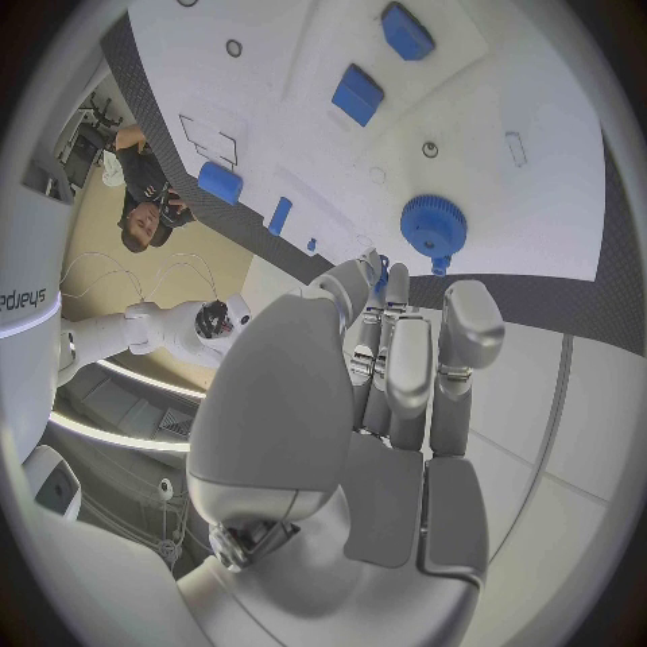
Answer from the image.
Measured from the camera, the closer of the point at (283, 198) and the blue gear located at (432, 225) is the blue gear located at (432, 225).
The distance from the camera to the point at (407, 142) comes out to 8.9 cm.
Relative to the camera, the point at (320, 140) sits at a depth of 11.4 cm.
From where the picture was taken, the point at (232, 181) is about 19.7 cm away.
